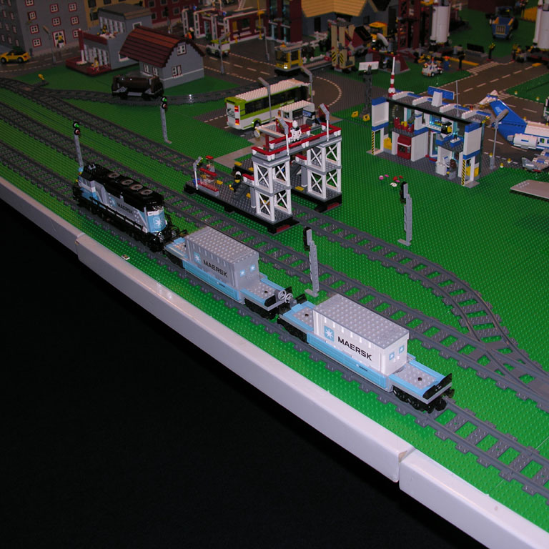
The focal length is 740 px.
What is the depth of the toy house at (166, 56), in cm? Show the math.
Edges: (127, 35), (204, 76)
Real size ≈ 26.2 cm
Apparent size = √((204 − 127)² + (76 − 35)²) = 87 px
Distance from the camera = focal length × real size ÷ apparent size = 740 × 26.2 ÷ 87 = 222.9 cm
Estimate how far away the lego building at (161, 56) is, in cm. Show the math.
Edges: (127, 36), (203, 77)
Real size ≈ 26.2 cm
Apparent size = √((203 − 127)² + (77 − 36)²) = 86 px
Distance from the camera = focal length × real size ÷ apparent size = 740 × 26.2 ÷ 86 = 225.4 cm
